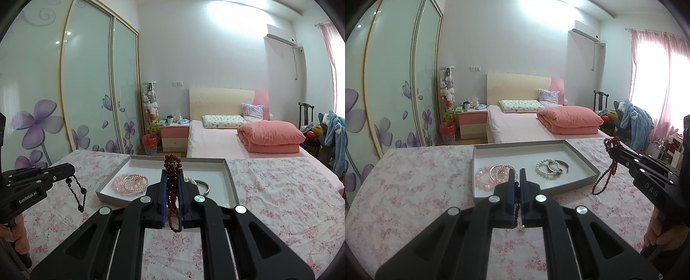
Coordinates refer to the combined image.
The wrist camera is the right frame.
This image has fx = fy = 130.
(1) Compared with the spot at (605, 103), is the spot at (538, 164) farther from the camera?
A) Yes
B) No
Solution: B
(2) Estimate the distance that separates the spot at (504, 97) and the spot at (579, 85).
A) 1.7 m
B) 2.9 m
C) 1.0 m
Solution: A
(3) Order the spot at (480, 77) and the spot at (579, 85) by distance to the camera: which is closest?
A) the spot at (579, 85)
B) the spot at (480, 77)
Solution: B
